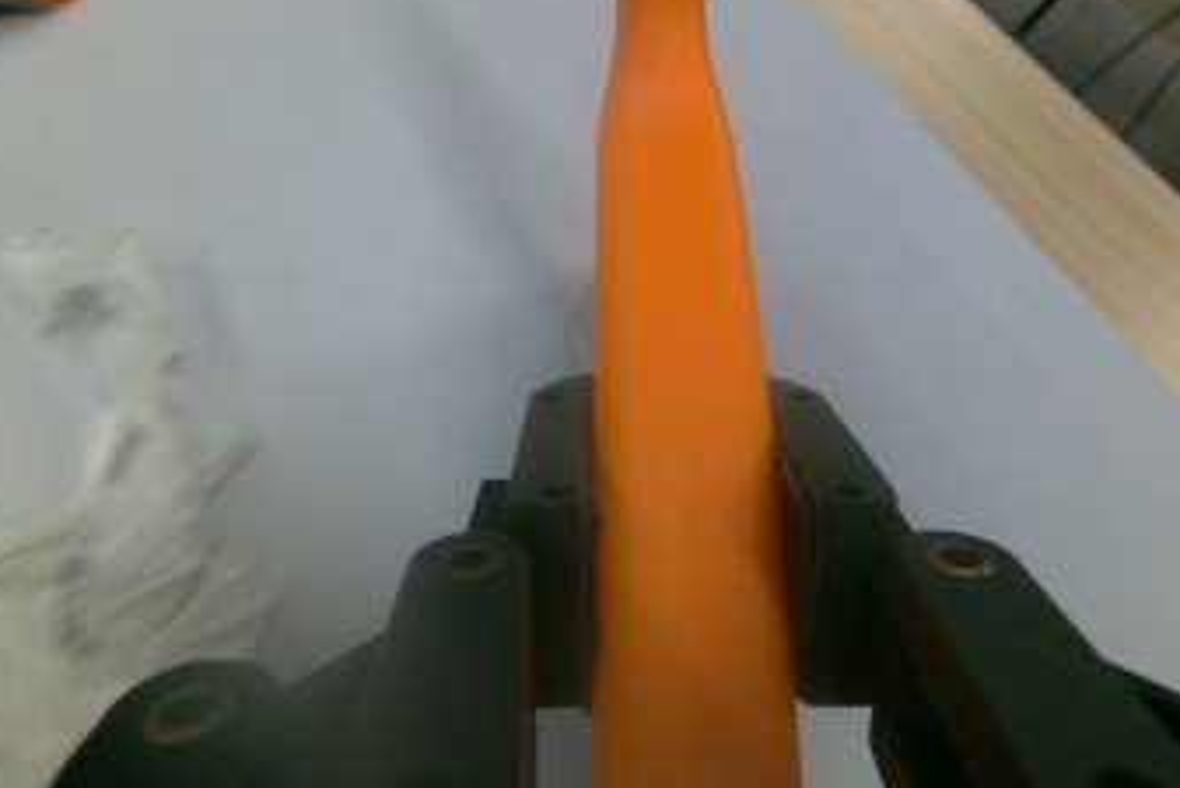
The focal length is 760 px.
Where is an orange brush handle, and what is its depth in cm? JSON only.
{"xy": [695, 695], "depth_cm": 7.6}
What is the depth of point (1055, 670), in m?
0.056
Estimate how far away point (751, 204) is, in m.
0.202
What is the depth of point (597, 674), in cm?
8.1
